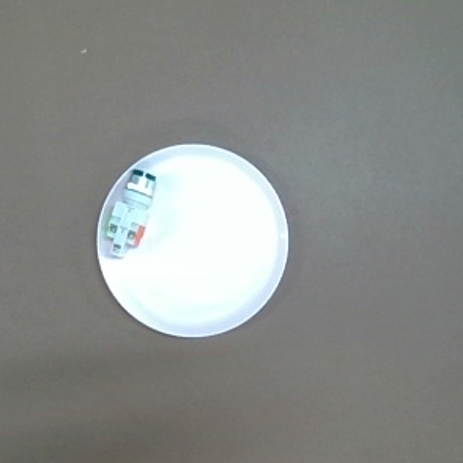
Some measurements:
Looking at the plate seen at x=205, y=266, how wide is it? 18.4 centimeters wide.
